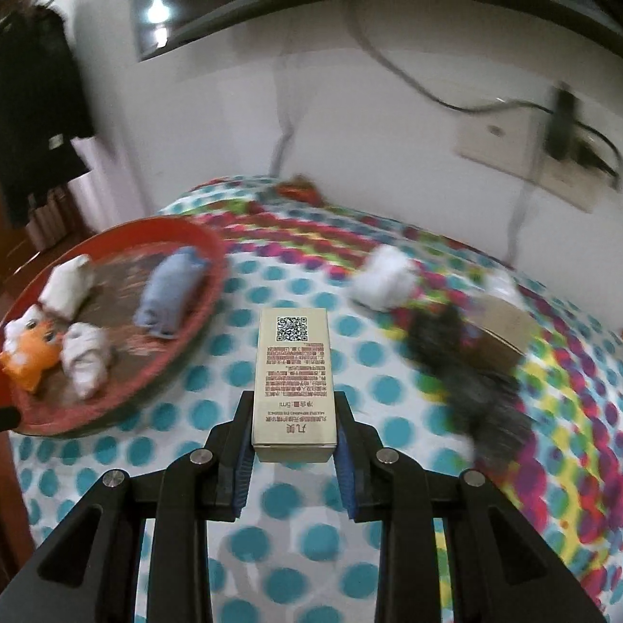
With x increasing rightward, is the step dx from the blurred dark cloth located at (461, 364) to the image centre positive?
no
Which side should I shove the cardboard box located at (500, 321) from, left or right, so it slides out of the frame across the closer side edge?
left
